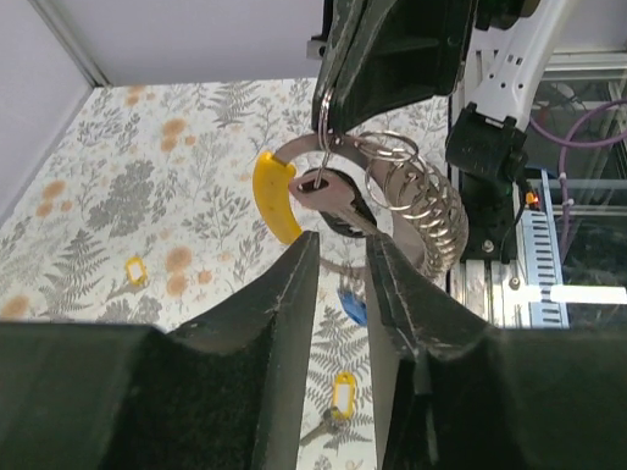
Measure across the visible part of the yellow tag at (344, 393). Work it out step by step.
Real span ≈ 4.7 cm
Edge pixels: (342, 417), (346, 371)
Span in the image = sqrt((346 - 342)^2 + (417 - 371)^2) = 46 px
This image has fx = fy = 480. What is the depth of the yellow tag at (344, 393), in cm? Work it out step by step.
Depth = focal length * real span / span in the image = 480 * 4.7 / 46 = 49.0 cm
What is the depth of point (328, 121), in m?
0.161
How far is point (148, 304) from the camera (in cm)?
62.3
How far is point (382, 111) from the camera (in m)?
0.193
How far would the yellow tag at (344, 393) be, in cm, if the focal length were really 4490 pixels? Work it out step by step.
Depth = focal length * real span / span in the image = 4490 * 4.7 / 46 = 458.8 cm
